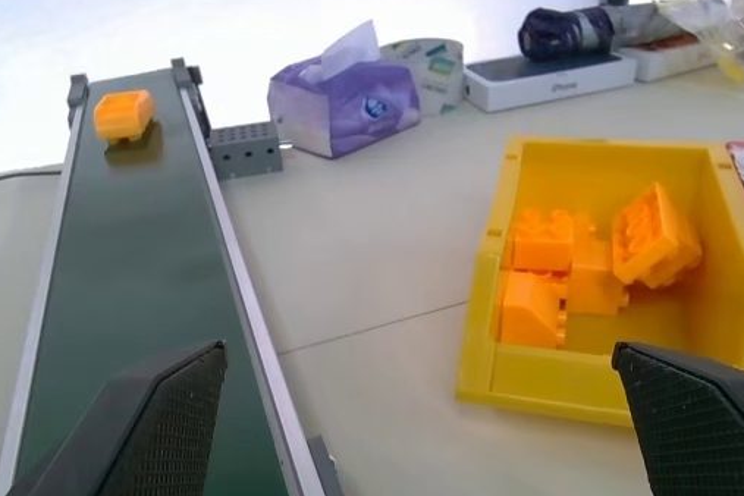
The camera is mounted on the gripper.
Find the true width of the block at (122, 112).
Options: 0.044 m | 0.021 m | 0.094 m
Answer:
0.044 m
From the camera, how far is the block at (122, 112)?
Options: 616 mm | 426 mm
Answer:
426 mm
